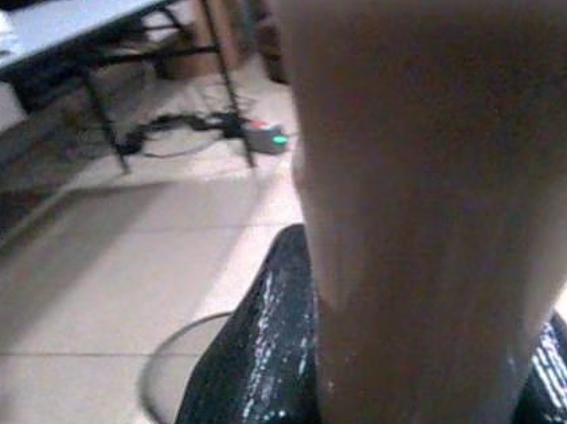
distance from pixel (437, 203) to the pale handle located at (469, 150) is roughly 6 millimeters
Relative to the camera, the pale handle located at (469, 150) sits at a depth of 48 millimeters.
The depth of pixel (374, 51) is 48 millimeters.
